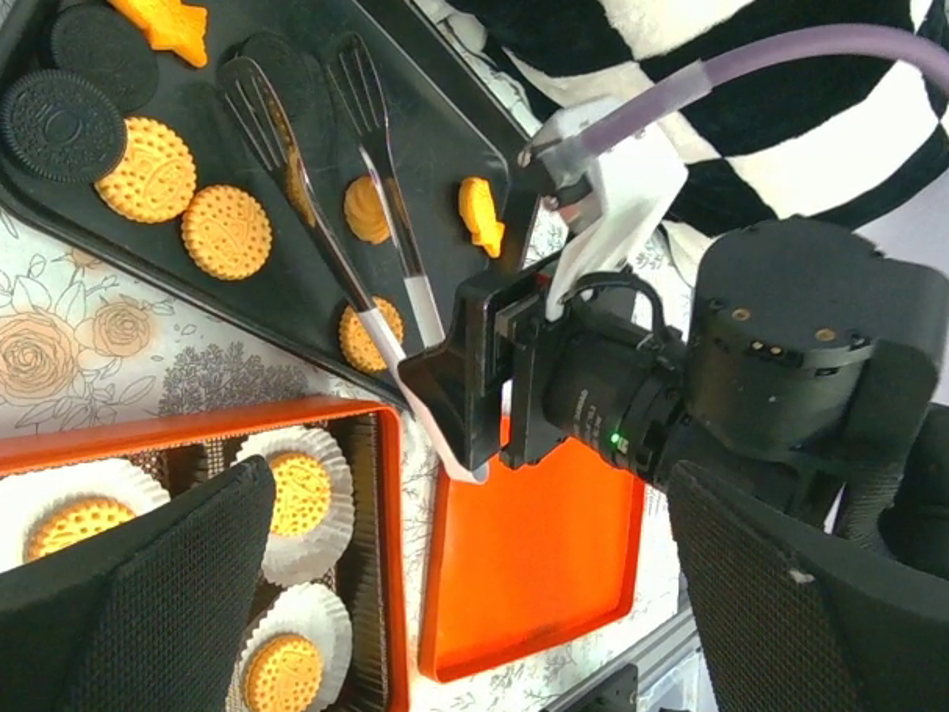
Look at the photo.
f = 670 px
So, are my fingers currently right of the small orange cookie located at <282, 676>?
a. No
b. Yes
b. Yes

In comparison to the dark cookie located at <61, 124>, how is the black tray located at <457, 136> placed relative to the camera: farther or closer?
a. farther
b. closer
a. farther

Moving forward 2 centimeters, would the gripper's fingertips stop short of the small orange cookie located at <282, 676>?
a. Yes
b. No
a. Yes

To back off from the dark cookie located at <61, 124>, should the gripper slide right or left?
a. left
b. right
b. right

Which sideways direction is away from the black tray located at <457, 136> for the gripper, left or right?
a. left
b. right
b. right

